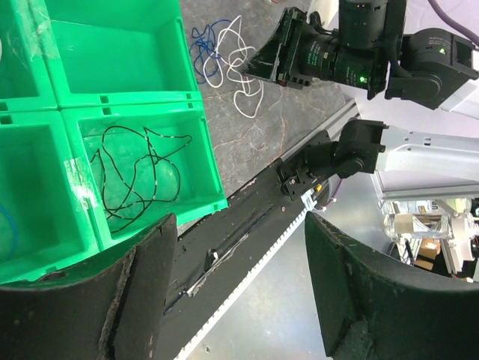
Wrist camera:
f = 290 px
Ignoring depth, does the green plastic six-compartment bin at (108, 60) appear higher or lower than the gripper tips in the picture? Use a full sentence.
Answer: In the picture, the green plastic six-compartment bin at (108, 60) appears higher than the gripper tips.
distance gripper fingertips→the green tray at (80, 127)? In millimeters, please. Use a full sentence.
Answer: The Euclidean distance from the gripper fingertips to the green tray at (80, 127) is 185 mm.
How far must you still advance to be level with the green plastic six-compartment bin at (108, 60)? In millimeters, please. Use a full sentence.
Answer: Along where the gripper points, the separation between its tips and the green plastic six-compartment bin at (108, 60) is 237 mm.
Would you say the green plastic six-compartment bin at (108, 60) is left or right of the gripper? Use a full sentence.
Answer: With the gripper as reference, the green plastic six-compartment bin at (108, 60) sits to the left.
